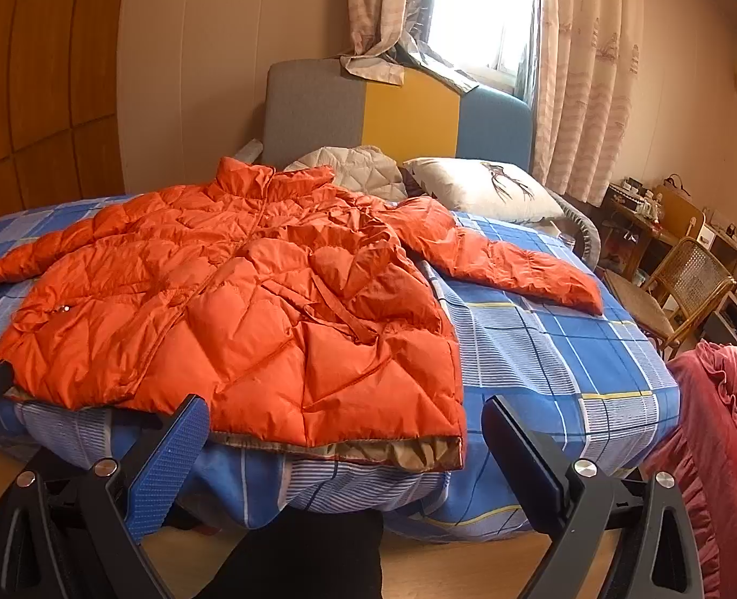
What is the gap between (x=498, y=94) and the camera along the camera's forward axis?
1.059 metres

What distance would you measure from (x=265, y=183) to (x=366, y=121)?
2.270ft

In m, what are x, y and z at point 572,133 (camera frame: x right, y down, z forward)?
(0.905, -0.728, 1.126)

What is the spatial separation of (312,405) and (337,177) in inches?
33.93

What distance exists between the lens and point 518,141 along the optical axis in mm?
1127

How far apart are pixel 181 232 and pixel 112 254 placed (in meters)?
0.097

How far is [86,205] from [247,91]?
994 millimetres

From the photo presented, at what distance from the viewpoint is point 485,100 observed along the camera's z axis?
105.2cm

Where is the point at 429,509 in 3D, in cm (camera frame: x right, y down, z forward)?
(5.6, 18.1, 24.5)

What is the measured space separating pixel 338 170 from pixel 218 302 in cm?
80.9

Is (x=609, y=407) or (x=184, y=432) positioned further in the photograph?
(x=609, y=407)

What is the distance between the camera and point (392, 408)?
0.199 meters

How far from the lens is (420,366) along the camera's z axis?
0.227 metres

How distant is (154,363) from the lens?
0.592 ft

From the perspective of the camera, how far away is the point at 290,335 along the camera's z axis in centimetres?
23.4

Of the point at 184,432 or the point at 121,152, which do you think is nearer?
the point at 184,432

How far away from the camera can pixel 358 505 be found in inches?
8.64

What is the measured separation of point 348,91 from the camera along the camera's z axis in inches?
39.41

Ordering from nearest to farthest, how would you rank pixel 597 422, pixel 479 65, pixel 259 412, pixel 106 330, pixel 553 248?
pixel 259 412
pixel 106 330
pixel 597 422
pixel 553 248
pixel 479 65

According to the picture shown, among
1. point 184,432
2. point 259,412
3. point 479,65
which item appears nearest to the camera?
point 184,432

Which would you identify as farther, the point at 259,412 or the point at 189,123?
the point at 189,123

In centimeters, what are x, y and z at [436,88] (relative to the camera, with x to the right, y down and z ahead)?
(25.6, -76.5, 102.1)

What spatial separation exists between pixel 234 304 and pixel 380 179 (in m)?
0.857
